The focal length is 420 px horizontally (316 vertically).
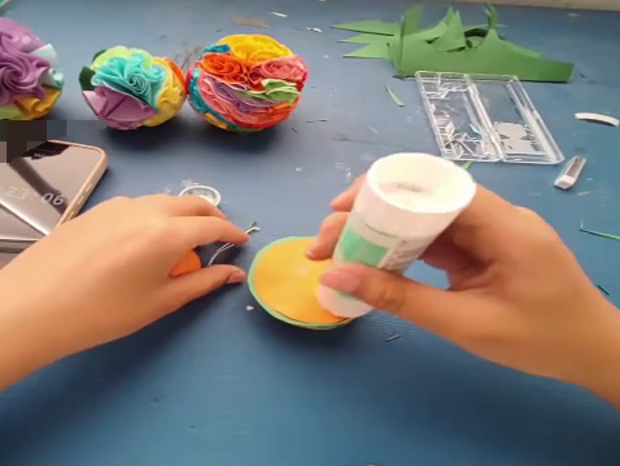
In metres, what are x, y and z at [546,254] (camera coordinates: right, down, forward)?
(0.074, 0.009, 0.149)

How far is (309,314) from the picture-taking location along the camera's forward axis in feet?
0.695

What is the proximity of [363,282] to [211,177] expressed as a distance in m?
0.176

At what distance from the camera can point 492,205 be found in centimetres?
14.8

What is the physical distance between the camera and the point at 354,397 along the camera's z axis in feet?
0.711

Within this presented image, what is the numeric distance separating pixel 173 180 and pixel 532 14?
0.483 meters

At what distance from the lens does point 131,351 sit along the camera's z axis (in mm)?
204

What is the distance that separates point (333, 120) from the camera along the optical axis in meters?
0.333

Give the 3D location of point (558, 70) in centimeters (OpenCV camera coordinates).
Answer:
(21.2, -18.7, 40.5)

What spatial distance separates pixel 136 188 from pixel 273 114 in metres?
0.114

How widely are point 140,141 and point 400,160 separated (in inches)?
9.29

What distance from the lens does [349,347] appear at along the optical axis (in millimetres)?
228

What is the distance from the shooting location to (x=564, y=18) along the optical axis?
506mm

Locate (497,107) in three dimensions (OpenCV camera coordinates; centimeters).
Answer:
(14.9, -13.5, 37.1)

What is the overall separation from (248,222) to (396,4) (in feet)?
1.293

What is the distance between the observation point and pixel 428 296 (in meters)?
0.150

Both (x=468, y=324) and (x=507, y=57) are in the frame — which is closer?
(x=468, y=324)

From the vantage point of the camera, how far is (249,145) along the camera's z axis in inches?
12.12

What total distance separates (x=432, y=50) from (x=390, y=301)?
0.341m
